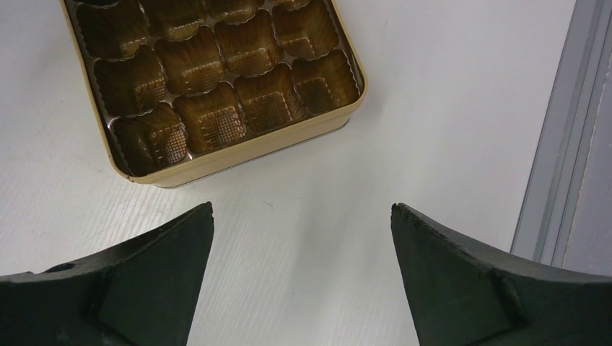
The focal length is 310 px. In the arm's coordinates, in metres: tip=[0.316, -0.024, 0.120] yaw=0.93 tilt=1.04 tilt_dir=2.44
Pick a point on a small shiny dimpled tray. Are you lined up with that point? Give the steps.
Small shiny dimpled tray: pixel (226, 78)
Where the gripper would land if lowered vertically: (289, 214)
Gap right in the image ≈ -0.046 m
Gap up in the image ≈ 0.090 m
Image right, in the arm's axes = (cos(yaw), sin(yaw)) = (cos(0.93), sin(0.93)) = (0.598, 0.802)
Image up, in the arm's axes = (-sin(yaw), cos(yaw)) = (-0.802, 0.598)
Move = gap right · image right + gap up · image up = -0.046 · (0.598, 0.802) + 0.090 · (-0.802, 0.598) = (-0.100, 0.017) m
Target = tip + move = (0.316, -0.024) + (-0.100, 0.017) = (0.216, -0.007) m
Length of the move = √((-0.100)² + 0.017²) = 0.101 m
Lined up (within 0.02 m)? 0.101 ≥ 0.02, so no
